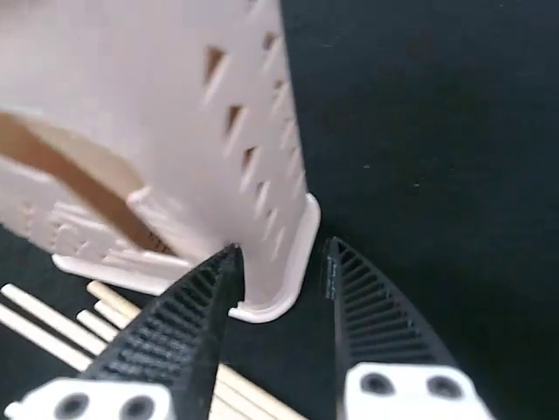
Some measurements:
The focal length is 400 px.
how far away is the spot at (264,360) from the camera in this shot
Answer: 17.2 centimetres.
Where along the depth axis is the spot at (407,280), counting from the camera?
Answer: 17.6 centimetres.
Looking at this photo, what's the depth of the spot at (347,36)?
Answer: 26.3 centimetres.
Estimate the distance from the camera to the spot at (462,218).
Answer: 18.5 centimetres.
What is the direct line distance between the spot at (372,52) and the spot at (347,36)?
Answer: 2.5 centimetres.
